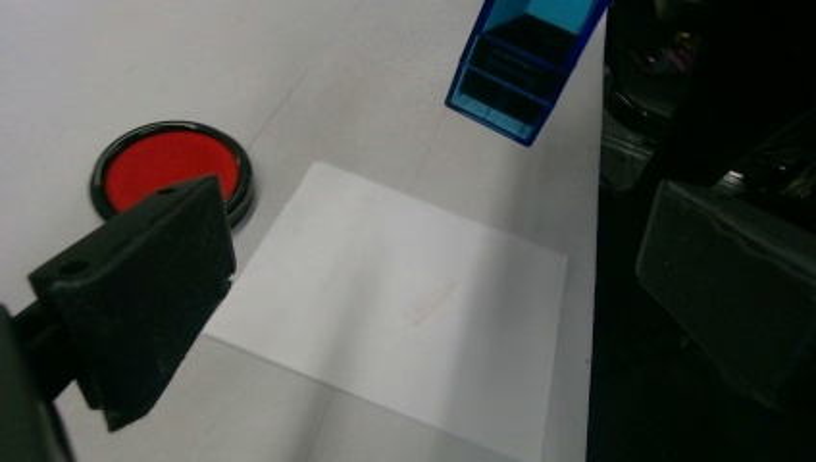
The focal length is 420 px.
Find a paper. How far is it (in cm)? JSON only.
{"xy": [391, 299], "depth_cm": 19.5}
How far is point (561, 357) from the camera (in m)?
0.20
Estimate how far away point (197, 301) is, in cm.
7.4
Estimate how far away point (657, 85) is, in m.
0.77
